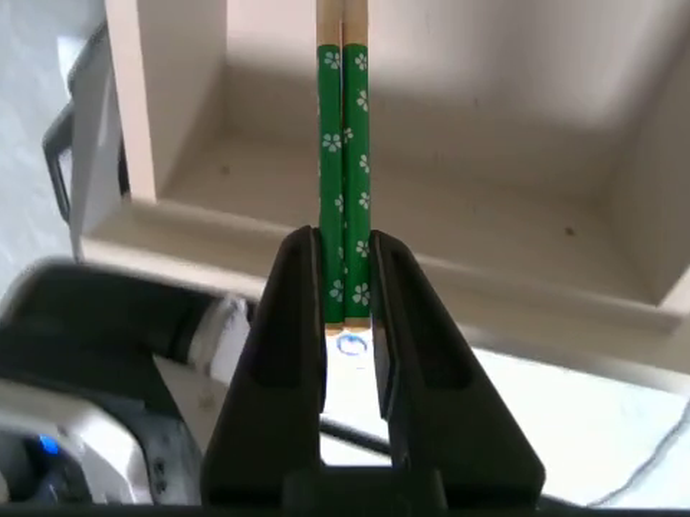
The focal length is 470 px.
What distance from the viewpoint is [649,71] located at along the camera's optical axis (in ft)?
1.091

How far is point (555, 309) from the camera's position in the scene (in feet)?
1.001

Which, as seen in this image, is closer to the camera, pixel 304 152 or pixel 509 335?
pixel 509 335

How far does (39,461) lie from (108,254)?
173 mm

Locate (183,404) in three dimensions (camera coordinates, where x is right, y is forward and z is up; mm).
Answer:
(-100, 282, -90)

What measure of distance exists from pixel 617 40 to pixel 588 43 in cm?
1.7

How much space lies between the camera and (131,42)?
232mm

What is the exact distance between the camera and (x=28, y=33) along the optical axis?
72.9 cm

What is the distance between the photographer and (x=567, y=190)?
1.318 feet

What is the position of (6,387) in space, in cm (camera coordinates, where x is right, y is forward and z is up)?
(-21.4, 28.0, -8.2)

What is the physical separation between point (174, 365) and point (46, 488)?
149 mm

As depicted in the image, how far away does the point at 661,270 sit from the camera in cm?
30.2

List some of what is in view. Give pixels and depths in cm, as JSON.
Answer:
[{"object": "open drawer", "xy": [656, 229], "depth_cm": 31.3}]

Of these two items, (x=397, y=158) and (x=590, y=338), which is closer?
(x=590, y=338)

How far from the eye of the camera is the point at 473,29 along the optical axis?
33.7 centimetres

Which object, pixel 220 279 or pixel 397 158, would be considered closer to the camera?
pixel 220 279

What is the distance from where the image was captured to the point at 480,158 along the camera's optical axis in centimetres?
39.6

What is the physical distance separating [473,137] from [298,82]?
14.8 cm
